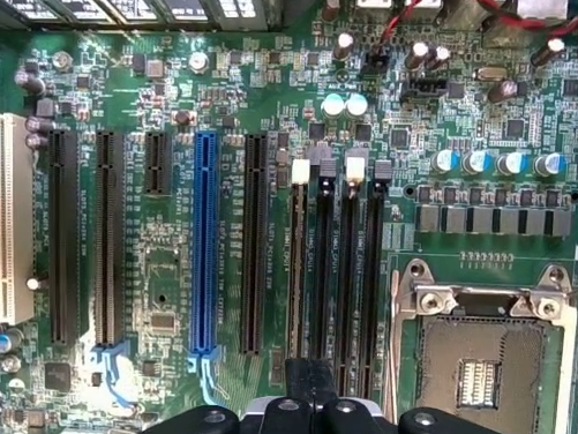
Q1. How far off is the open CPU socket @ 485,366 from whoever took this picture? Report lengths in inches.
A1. 7.4 inches

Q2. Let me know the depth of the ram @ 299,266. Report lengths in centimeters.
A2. 18.6 centimeters

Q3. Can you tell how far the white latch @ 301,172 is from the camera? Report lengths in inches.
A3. 6.8 inches

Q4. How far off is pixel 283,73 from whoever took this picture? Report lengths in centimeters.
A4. 18.9 centimeters

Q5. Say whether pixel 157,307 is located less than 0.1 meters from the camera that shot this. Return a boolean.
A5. False

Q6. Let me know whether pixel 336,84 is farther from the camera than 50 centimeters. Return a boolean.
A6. False

